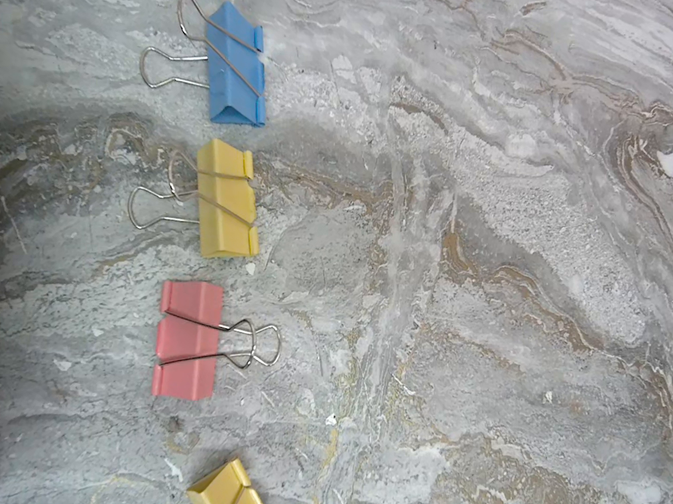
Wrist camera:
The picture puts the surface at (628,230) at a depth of 31.6 centimeters.
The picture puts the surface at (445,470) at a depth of 24.7 centimeters.
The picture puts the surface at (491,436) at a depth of 25.9 centimeters.
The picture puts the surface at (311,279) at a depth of 24.5 centimeters.
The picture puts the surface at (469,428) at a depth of 25.6 centimeters.
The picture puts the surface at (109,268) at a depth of 21.8 centimeters.
